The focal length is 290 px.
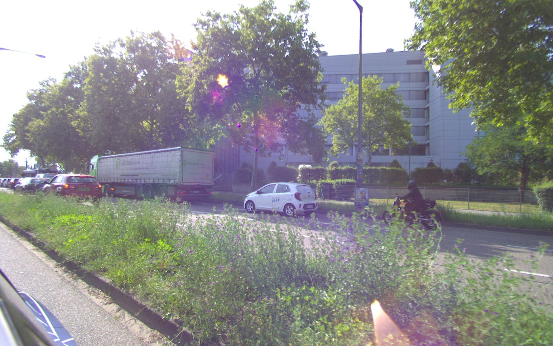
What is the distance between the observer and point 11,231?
786 cm

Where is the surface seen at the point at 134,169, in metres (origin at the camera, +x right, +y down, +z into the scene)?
(-10.33, -0.22, 21.51)

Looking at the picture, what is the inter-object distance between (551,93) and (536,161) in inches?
480

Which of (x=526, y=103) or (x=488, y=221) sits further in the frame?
(x=526, y=103)

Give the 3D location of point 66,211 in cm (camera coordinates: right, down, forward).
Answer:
(-614, 115, 858)

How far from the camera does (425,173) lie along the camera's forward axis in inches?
1157

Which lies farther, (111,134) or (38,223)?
(111,134)

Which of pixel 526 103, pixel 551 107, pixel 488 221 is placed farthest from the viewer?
pixel 551 107

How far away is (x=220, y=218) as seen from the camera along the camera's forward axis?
37.1 feet

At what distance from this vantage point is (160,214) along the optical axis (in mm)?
12196

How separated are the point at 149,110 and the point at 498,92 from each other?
23.7 meters

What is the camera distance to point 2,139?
55317 mm

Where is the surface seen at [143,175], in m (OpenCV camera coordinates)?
(-9.14, 0.23, 20.39)

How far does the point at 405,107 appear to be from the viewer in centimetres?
3671

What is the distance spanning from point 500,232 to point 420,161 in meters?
48.9

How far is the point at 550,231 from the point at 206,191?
660 inches

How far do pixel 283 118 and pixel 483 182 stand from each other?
76.7 feet

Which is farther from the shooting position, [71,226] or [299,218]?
[299,218]

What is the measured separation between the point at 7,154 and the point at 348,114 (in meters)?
65.4

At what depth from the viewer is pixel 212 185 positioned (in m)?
19.3

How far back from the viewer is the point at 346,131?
117ft

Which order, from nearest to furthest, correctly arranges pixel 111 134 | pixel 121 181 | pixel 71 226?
pixel 71 226, pixel 121 181, pixel 111 134

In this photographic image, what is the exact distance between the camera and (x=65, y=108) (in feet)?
125
